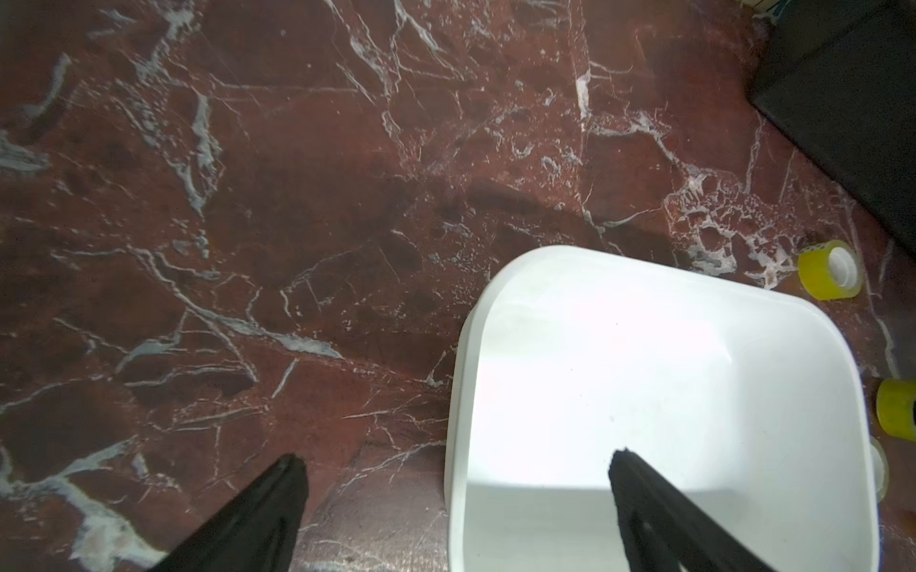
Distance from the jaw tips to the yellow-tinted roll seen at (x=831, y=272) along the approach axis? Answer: 186 mm
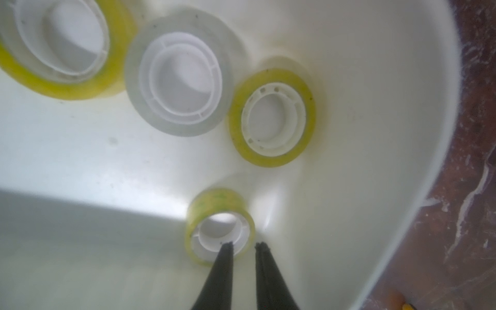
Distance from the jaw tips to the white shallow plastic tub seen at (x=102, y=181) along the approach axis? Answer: 19 mm
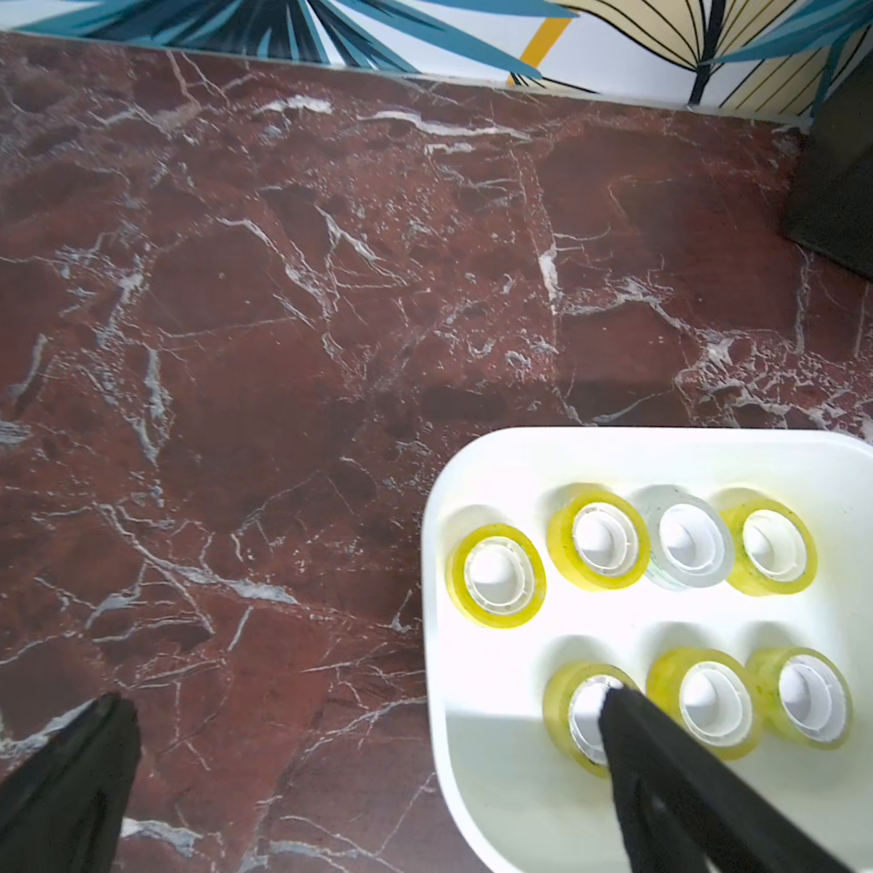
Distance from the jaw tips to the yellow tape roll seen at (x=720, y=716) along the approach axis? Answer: 93 mm
